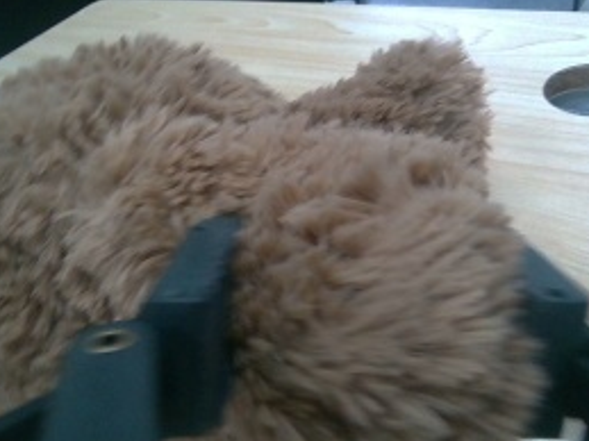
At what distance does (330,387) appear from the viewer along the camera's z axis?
0.246 feet

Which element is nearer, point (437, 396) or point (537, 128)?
point (437, 396)

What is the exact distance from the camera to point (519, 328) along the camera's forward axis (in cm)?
7.4

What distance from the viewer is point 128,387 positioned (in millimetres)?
59

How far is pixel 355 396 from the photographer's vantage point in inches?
2.91

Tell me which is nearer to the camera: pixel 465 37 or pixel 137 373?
pixel 137 373

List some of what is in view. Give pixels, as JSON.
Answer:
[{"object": "bear", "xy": [105, 180]}]

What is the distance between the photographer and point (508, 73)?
0.287m

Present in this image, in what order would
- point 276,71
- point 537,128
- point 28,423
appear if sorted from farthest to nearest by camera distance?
1. point 276,71
2. point 537,128
3. point 28,423

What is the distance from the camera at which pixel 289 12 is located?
42.7 cm

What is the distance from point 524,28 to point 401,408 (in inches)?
12.57

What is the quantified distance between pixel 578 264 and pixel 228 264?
0.529 feet

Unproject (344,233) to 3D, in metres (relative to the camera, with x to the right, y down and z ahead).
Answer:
(0.009, 0.002, 0.084)

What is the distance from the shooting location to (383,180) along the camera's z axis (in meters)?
0.090

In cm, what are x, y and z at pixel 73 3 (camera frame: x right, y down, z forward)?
(-52.6, -51.9, 118.7)

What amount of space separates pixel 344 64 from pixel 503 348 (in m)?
0.295

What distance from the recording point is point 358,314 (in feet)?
0.254

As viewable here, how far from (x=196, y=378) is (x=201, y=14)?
467 millimetres
